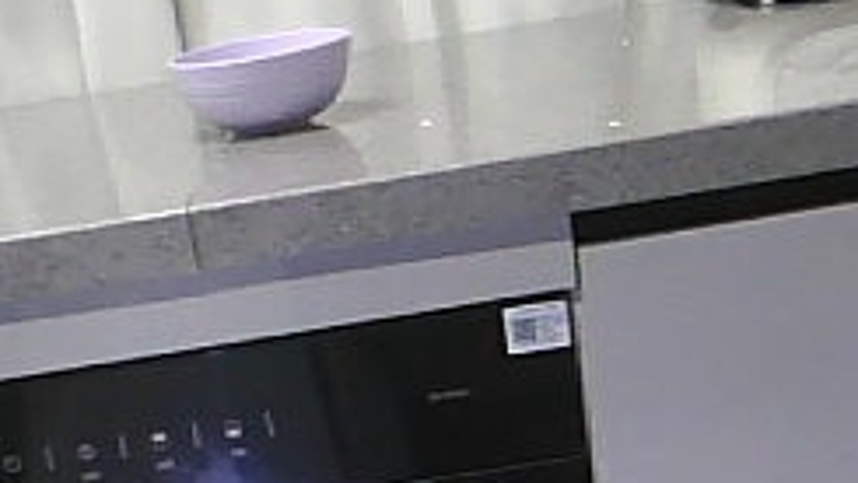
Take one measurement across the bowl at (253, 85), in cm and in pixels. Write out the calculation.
True size: about 11.3 cm
Opposite edges: (184, 97), (343, 70)
Size in pixels = sqrt((343 - 184)^2 + (97 - 70)^2) = 161 px
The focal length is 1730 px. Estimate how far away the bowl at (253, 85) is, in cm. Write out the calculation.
Depth = focal length * true size / size in pixels = 1730 * 11.3 / 161 = 121.4 cm
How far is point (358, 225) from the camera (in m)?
1.035
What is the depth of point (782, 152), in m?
1.027
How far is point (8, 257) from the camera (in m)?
1.035
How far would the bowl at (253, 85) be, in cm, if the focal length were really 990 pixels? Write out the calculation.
Depth = focal length * true size / size in pixels = 990 * 11.3 / 161 = 69.5 cm
